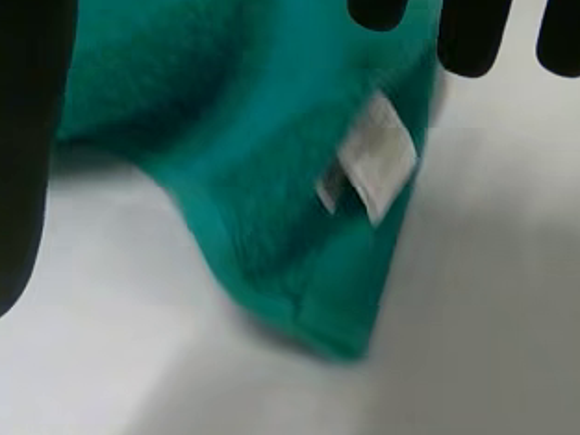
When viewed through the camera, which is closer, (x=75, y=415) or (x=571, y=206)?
(x=75, y=415)

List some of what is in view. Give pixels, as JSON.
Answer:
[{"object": "little white label", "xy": [369, 174]}]

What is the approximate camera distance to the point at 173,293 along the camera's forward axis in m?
0.19

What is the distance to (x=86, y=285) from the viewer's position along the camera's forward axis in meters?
0.20

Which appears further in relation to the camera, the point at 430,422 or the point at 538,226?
the point at 538,226

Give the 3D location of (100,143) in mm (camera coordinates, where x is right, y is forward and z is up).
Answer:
(-60, 245, 24)

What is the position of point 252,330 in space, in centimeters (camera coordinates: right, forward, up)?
(-0.9, 18.2, -2.8)

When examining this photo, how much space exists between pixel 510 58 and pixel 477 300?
144mm

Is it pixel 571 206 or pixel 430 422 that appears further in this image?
pixel 571 206

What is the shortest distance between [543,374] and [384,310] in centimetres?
4.3

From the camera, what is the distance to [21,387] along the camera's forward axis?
17.2 cm

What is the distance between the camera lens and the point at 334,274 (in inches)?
7.37

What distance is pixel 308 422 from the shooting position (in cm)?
16.0

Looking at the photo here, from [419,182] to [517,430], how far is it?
9.5 centimetres

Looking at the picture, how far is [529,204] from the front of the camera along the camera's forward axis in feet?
0.72

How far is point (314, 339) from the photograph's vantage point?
17.6 centimetres

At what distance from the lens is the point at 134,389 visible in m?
0.17

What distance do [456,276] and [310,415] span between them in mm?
59
